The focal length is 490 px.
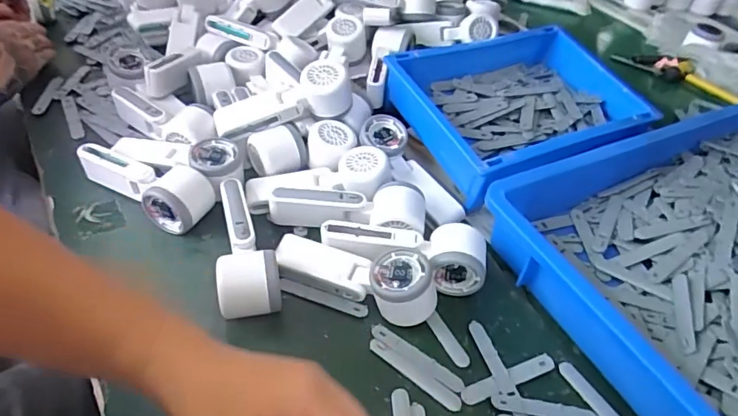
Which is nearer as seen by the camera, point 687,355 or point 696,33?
point 687,355

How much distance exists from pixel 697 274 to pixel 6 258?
0.61 meters

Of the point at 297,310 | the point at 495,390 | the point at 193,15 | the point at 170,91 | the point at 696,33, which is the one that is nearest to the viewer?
the point at 495,390

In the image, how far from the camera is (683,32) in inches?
38.46

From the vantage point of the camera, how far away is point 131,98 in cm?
62.8

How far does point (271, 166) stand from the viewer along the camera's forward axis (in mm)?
580

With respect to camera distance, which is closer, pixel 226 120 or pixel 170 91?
pixel 226 120

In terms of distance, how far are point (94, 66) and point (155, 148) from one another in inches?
10.61

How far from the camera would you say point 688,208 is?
57.5 cm

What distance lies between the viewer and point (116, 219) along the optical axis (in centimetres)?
54.0

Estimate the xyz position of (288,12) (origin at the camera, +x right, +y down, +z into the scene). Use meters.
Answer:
(-0.120, -0.292, 0.736)

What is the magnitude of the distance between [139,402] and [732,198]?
2.147ft

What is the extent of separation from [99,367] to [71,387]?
0.743ft

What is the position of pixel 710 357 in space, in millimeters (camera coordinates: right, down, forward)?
(309, 135, 445)

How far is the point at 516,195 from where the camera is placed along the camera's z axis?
1.723 feet

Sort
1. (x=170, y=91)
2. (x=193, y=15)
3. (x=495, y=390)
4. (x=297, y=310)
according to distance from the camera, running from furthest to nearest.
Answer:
(x=193, y=15)
(x=170, y=91)
(x=297, y=310)
(x=495, y=390)

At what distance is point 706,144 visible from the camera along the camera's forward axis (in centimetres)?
64.4

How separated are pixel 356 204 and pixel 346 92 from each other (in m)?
0.15

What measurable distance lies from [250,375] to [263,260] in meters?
0.16

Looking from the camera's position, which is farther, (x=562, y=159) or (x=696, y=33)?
(x=696, y=33)

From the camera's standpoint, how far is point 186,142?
1.903ft

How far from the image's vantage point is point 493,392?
43.4 cm

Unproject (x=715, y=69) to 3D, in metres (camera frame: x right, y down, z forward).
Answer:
(0.595, -0.237, 0.845)
